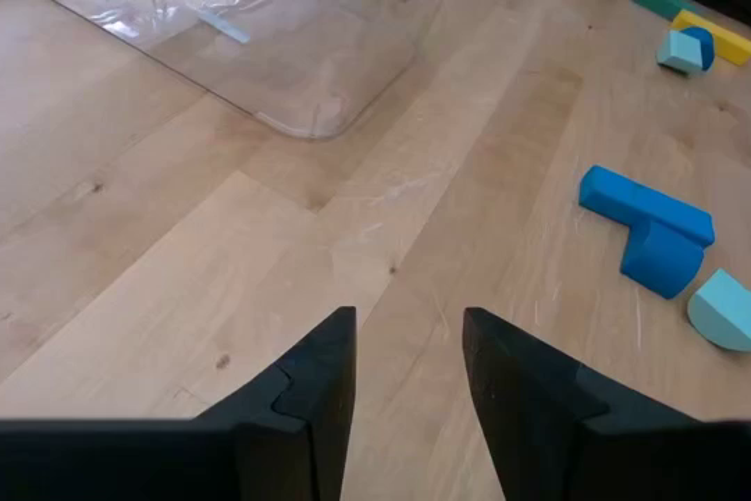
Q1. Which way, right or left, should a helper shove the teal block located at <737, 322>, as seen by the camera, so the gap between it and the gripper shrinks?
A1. Left.

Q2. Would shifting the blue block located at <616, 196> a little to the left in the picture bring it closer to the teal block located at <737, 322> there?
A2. No.

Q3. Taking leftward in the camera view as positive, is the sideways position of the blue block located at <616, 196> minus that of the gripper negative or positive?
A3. Negative.

